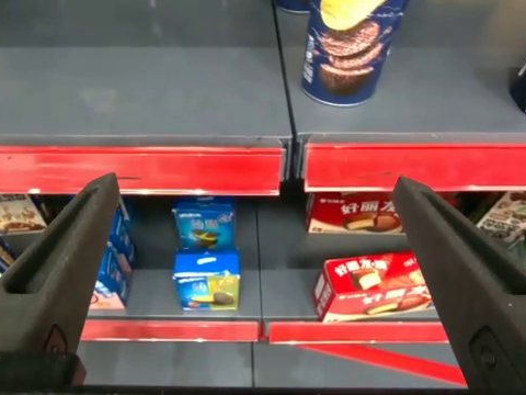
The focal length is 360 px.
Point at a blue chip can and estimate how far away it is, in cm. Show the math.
Pixel: (352, 25)
Endpoints: (306, 45), (387, 55)
Apparent span = √((387 - 306)² + (55 - 45)²) = 82 px
True span ≈ 6.6 cm
Distance = focal length × true span / apparent span = 360 × 6.6 / 82 = 29.0 cm
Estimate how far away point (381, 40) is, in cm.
27.4
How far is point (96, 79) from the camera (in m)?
0.352
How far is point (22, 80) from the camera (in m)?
0.352
